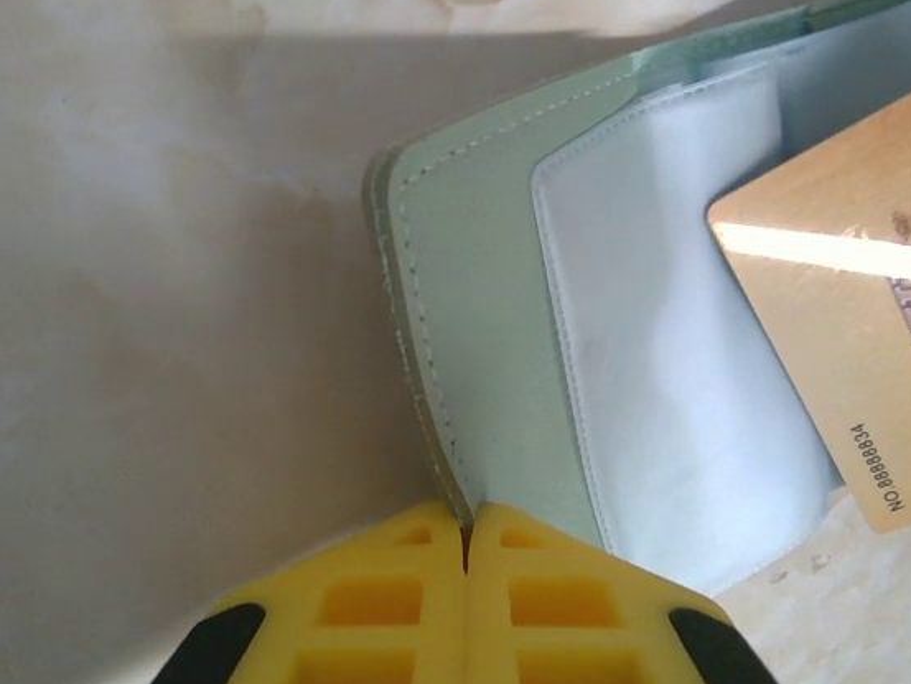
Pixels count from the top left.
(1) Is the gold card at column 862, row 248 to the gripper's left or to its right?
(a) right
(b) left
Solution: a
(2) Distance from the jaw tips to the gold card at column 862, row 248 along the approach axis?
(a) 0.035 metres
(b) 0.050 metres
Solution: a
